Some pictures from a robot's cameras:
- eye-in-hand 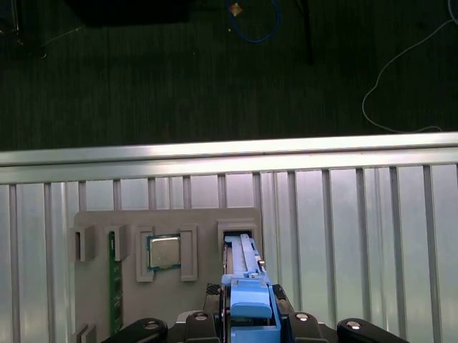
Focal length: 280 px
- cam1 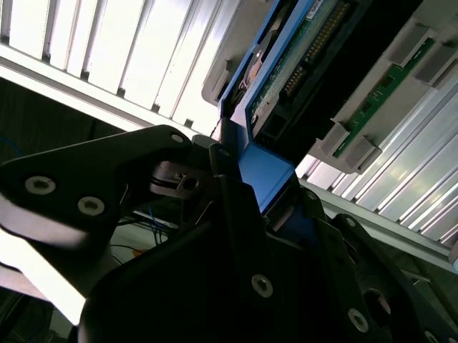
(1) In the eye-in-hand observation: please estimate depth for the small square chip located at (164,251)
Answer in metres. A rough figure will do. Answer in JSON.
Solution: {"result_m": 0.30}
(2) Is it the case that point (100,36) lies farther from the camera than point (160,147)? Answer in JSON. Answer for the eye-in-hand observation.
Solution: {"result": true}
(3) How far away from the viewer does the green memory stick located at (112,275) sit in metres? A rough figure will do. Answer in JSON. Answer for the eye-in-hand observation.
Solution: {"result_m": 0.29}
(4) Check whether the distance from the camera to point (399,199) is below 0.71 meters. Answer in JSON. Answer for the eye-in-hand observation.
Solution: {"result": true}
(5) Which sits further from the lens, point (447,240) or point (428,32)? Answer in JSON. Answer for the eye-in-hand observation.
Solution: {"result": "point (428,32)"}
